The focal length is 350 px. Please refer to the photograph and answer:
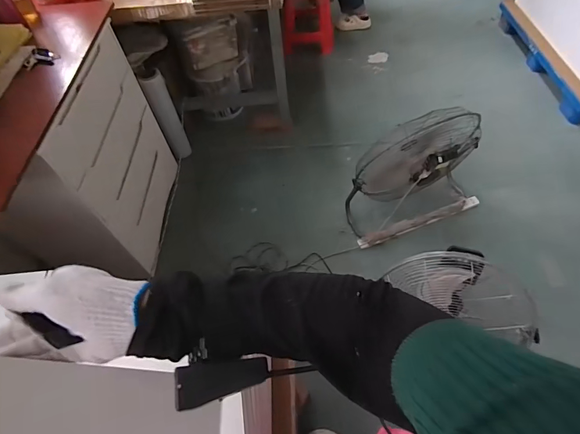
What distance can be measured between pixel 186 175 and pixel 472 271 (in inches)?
52.60

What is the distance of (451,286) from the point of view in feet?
3.50

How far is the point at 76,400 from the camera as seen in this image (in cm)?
47.2

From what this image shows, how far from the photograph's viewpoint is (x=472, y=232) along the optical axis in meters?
1.80

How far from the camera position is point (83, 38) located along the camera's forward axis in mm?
1360

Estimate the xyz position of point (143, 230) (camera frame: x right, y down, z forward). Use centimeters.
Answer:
(-60.3, 5.6, 145.1)

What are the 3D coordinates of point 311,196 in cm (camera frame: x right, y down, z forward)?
(10.2, -9.4, 165.2)

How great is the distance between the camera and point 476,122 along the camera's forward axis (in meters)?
1.37

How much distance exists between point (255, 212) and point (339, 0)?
150.1cm

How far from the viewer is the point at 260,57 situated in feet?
7.01

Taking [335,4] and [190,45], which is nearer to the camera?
[190,45]

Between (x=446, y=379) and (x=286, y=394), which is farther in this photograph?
(x=286, y=394)

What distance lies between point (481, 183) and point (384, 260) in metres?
0.73

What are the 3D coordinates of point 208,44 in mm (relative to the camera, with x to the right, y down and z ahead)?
(-376, -793, 1626)

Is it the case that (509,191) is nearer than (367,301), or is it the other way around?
(367,301)

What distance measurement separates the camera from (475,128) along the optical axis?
137.5 cm

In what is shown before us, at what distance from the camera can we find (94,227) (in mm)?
1199

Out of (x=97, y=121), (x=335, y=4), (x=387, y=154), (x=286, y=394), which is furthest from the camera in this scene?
(x=335, y=4)

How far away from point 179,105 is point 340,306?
5.695 ft

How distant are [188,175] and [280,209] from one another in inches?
20.10

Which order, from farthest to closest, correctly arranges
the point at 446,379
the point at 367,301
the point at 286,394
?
1. the point at 286,394
2. the point at 367,301
3. the point at 446,379

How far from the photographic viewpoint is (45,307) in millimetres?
269

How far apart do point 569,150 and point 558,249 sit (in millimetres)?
455
